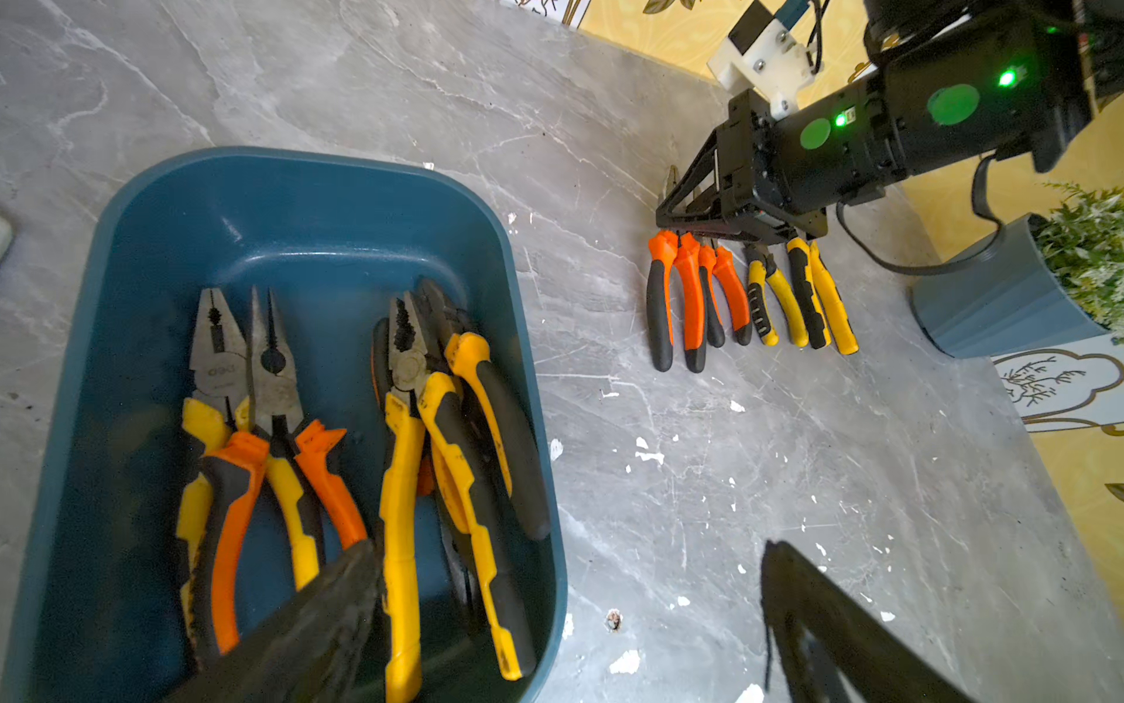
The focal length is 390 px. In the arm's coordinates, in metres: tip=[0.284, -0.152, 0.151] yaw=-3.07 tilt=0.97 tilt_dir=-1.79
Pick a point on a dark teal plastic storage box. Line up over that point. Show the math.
Dark teal plastic storage box: pixel (325, 228)
Spot straight below the gripper: (492, 552)
Error right in the picture ≈ -0.099 m
Error up in the picture ≈ 0.155 m
Picture right, in the arm's axes = (cos(yaw), sin(yaw)) = (cos(-3.07), sin(-3.07)) = (-0.997, -0.072)
Picture up, in the arm's axes = (-sin(yaw), cos(yaw)) = (0.072, -0.997)
Move = error right × picture right + error up × picture up = -0.099 × (-0.997, -0.072) + 0.155 × (0.072, -0.997) = (0.110, -0.147) m
New position = tip + move = (0.284, -0.152) + (0.110, -0.147) = (0.394, -0.299) m
Distance to move = √(0.110² + (-0.147)²) = 0.184 m
Lined up before moving (within 0.02 m)? 0.184 ≥ 0.02, so no
